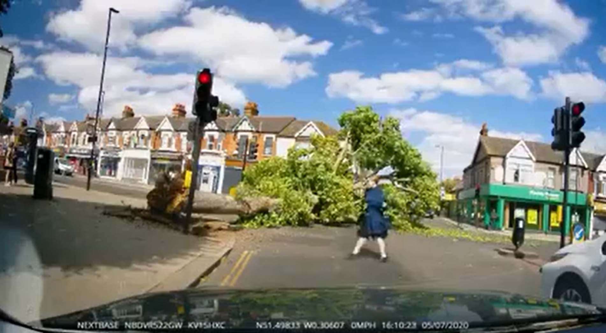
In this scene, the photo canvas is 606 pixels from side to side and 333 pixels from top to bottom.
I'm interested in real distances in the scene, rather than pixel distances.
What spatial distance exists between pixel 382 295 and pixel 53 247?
3.05 meters

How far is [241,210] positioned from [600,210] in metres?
4.68

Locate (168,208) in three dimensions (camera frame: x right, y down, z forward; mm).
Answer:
(-1759, 555, 6418)

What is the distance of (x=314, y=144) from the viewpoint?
239 inches

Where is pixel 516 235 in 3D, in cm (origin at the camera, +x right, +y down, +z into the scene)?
(303, 97, 694)

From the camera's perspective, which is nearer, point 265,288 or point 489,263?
point 265,288

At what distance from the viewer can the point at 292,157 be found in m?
6.56

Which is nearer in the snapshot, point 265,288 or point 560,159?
point 265,288

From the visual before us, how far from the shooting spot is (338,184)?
22.3 feet

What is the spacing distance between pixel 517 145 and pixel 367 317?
328 cm

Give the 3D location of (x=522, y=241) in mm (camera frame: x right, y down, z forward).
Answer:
(3015, 1034, 6746)

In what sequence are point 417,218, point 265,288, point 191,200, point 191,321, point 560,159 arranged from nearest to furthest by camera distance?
point 191,321
point 265,288
point 560,159
point 191,200
point 417,218

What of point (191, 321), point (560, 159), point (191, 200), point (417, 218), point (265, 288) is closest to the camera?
point (191, 321)

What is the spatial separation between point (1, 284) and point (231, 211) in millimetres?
3879

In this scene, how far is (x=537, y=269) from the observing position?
623 cm

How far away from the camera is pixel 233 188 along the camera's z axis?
598cm

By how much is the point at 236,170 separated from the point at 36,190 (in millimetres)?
2136

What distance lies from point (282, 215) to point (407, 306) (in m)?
4.85

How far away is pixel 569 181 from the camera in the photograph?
201 inches

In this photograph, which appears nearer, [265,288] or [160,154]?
[265,288]

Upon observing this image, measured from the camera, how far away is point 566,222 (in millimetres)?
5465

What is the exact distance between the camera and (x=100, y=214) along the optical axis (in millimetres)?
5129

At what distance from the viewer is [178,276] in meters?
5.04
